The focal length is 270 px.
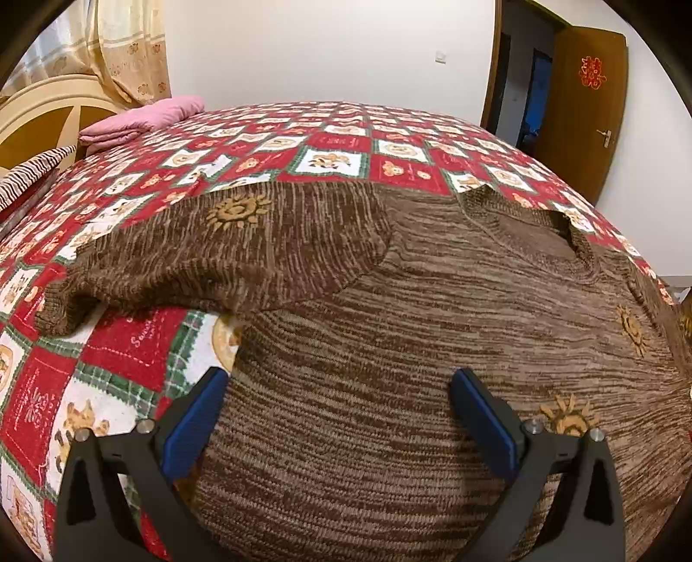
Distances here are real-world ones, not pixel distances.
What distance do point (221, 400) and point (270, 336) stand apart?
33 millimetres

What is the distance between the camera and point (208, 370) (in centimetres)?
9.2

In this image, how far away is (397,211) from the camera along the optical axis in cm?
18.6

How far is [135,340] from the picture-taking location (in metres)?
0.107

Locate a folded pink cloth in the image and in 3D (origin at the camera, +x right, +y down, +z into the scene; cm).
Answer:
(142, 119), at (-74.0, -67.6, 63.8)

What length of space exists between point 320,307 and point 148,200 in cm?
26.6

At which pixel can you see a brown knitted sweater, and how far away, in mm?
(432, 303), 127 mm

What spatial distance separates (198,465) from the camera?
7.0 centimetres

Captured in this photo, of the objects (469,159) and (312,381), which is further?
(469,159)

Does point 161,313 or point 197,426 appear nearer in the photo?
point 197,426

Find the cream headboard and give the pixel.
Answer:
(39, 117)

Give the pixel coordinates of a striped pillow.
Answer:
[30, 173]

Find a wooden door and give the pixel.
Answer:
(584, 108)

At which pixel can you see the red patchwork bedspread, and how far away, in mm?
(328, 143), 332 mm

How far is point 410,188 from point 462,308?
150 mm

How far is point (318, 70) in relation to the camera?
1.310 metres

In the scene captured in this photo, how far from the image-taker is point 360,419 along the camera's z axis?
87 mm

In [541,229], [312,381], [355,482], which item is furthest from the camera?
[541,229]

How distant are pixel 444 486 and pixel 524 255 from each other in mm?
170

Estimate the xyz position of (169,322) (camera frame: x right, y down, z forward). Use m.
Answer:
(-0.085, 0.013, 0.116)

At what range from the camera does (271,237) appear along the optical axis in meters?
0.154

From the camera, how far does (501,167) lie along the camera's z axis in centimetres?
35.0

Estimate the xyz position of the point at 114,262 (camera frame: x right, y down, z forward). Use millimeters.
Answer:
(-152, -24, 134)
